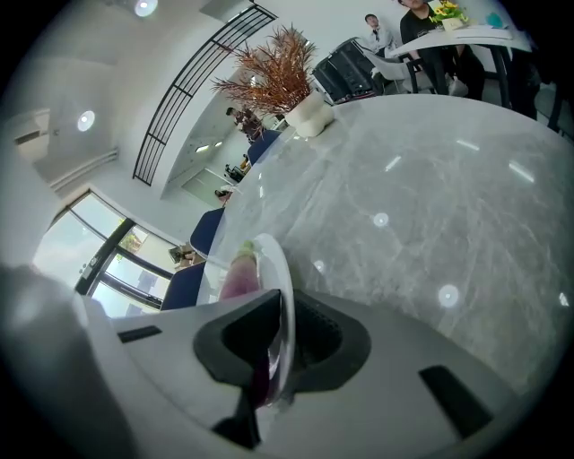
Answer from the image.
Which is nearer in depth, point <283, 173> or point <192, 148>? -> Point <283, 173>
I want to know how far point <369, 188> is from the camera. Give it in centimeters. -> ~11.6 centimetres
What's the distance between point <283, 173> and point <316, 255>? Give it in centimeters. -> ~24.0 centimetres
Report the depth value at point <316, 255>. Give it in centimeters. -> ~12.6 centimetres
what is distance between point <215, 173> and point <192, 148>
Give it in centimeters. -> ~271.1 centimetres
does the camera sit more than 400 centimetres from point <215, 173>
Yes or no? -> Yes
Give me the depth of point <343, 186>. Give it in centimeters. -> ~14.4 centimetres
